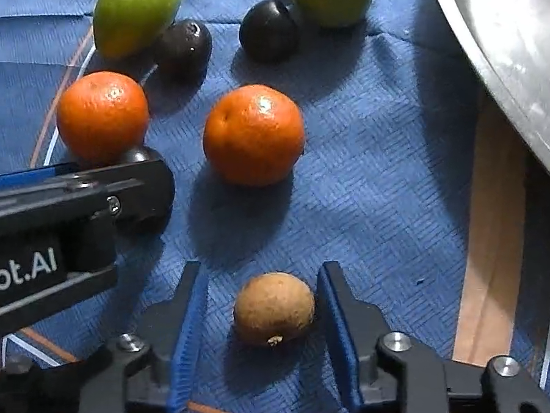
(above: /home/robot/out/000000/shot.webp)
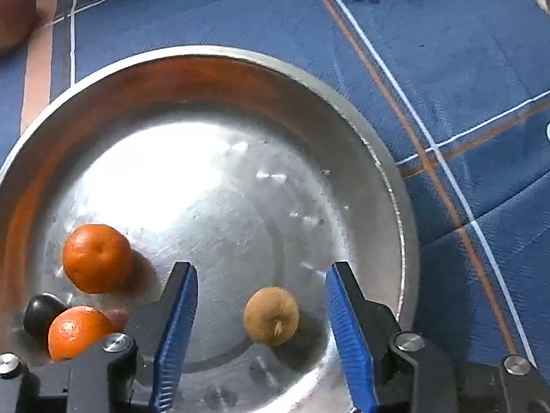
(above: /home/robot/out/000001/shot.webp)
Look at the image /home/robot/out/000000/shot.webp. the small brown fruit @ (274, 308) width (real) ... 2.4 cm
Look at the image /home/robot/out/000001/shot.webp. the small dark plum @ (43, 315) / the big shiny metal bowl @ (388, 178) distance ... 18.9 cm
